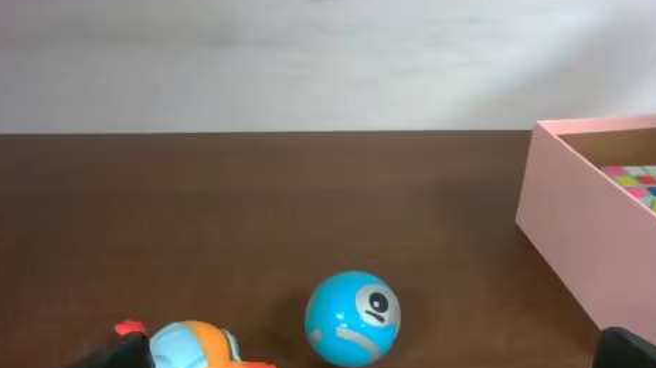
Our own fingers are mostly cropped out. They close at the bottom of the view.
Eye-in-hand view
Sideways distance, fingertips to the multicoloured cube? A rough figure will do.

right: 23 centimeters

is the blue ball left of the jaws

yes

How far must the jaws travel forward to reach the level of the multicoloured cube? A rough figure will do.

28 centimeters

